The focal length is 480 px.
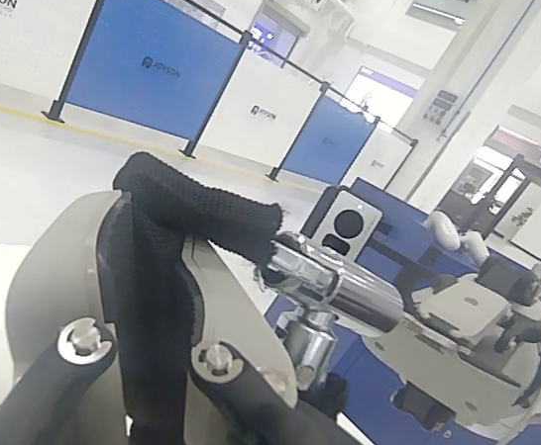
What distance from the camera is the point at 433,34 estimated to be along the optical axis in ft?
21.570

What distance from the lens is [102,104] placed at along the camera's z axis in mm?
3559

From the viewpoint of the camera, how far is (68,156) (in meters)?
2.911

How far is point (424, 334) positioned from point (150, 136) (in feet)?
13.469

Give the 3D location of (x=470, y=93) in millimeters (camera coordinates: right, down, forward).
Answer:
(1850, -1215, 5010)

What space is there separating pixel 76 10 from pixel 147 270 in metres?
3.606

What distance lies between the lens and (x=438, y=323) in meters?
0.192

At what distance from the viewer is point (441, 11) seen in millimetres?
6451

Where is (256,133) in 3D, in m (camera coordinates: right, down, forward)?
(-0.137, -0.827, 4.565)

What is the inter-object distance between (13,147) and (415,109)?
4126mm

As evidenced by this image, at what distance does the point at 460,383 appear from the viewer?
206mm

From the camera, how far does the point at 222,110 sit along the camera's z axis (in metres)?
4.211

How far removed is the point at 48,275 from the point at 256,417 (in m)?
0.056

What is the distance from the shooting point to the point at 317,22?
6.807m

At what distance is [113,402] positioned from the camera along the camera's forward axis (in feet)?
0.285

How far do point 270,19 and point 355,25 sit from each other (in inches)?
46.55

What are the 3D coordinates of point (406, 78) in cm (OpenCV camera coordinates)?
(170.9, -184.3, 666.9)
